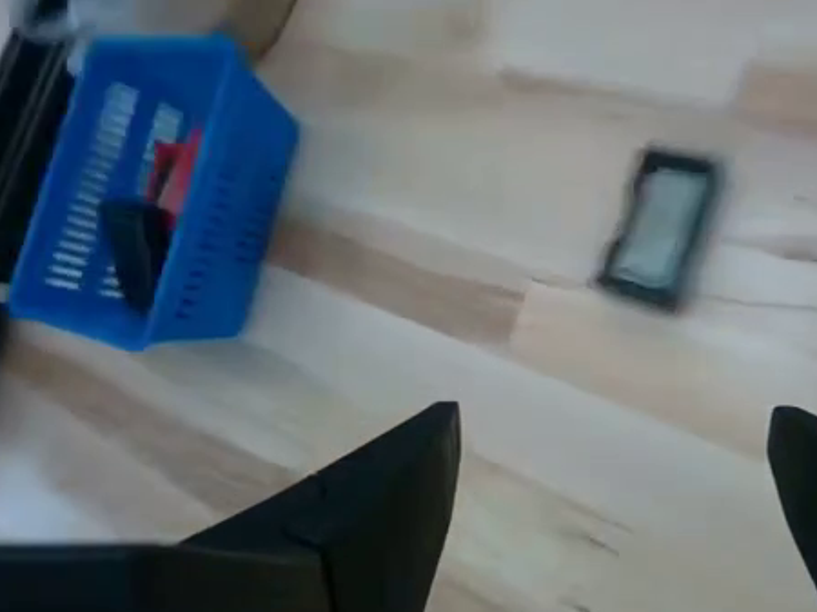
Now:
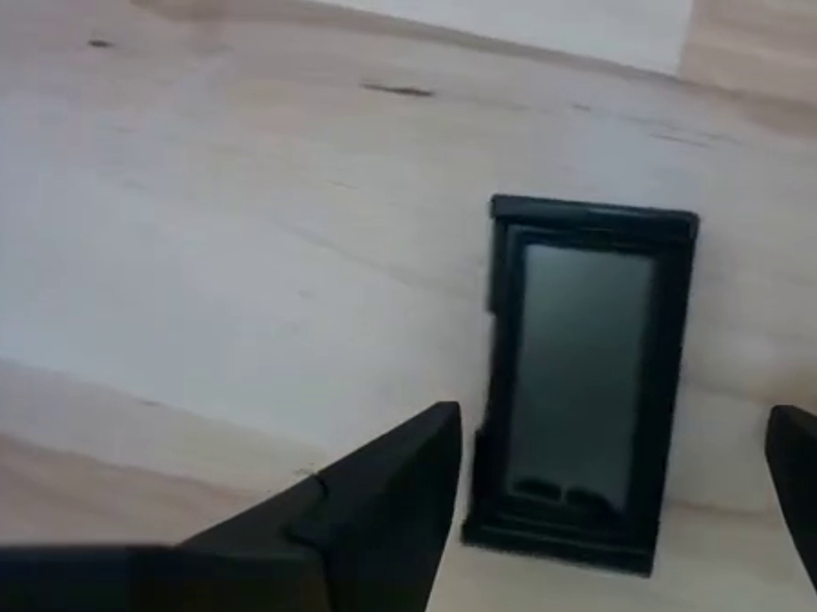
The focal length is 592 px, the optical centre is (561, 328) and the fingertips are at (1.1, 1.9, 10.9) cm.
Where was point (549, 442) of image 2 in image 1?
[642, 249]
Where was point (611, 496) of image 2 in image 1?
[657, 276]
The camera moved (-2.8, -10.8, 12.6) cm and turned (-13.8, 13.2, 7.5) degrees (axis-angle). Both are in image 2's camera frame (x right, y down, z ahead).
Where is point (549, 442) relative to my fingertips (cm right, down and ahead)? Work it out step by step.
In image 1: (642, 249)
Lens distortion: small
Corrected for the turn = (642, 249) rotated by (13.8, -13.2, -7.5) degrees = (484, 95)
Shift in y = 95 - 442 = -347 px
Pixels from centre = 95 - 328 = -233 px
Depth = (focal length * move down - pixels from centre * move ahead) / shift = (592 * (-10.8) - (-233) * 12.6) / (-347) = (-6393.6 - (-2935.8)) / (-347) = -3457.8 / (-347) = 10.0 cm
Right of the camera = (x - centre x) * depth / focal length = (549 - 561) * 10.0 / 592 = -0.2 cm
Down from the camera = (y - centre y) * depth / focal length = (442 - 328) * 10.0 / 592 = 1.9 cm
Offset = (right, down, depth) - fingertips = (-0.2, 1.9, 10.0) - (1.1, 1.9, 10.9) = (-1.3, 0.0, -0.9) cm
Between the fingers? yes
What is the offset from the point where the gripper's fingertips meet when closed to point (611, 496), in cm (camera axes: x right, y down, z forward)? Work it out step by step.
In image 1: (657, 276)
Lens distortion: small
Corrected for the turn = (657, 276) rotated by (13.8, -13.2, -7.5) degrees = (503, 123)
Shift in y = 123 - 496 = -373 px
Pixels from centre = 123 - 328 = -205 px
Depth = (focal length * move down - pixels from centre * move ahead) / shift = (592 * (-10.8) - (-205) * 12.6) / (-373) = (-6393.6 - (-2583)) / (-373) = -3810.6 / (-373) = 10.2 cm
Right of the camera = (x - centre x) * depth / focal length = (611 - 561) * 10.2 / 592 = 0.9 cm
Down from the camera = (y - centre y) * depth / focal length = (496 - 328) * 10.2 / 592 = 2.9 cm
Offset = (right, down, depth) - fingertips = (0.9, 2.9, 10.2) - (1.1, 1.9, 10.9) = (-0.2, 1.0, -0.7) cm
Between the fingers? yes
